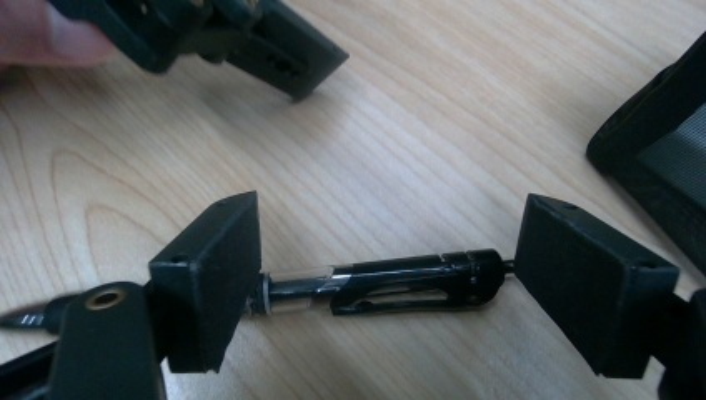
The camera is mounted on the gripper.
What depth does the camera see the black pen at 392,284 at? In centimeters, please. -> About 10.4 centimeters
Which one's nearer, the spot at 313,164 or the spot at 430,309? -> The spot at 430,309
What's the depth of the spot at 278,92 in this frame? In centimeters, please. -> About 14.2 centimeters
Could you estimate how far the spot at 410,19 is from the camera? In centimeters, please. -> About 16.5 centimeters
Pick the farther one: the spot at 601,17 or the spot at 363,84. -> The spot at 601,17
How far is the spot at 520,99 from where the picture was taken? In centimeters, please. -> About 14.6 centimeters
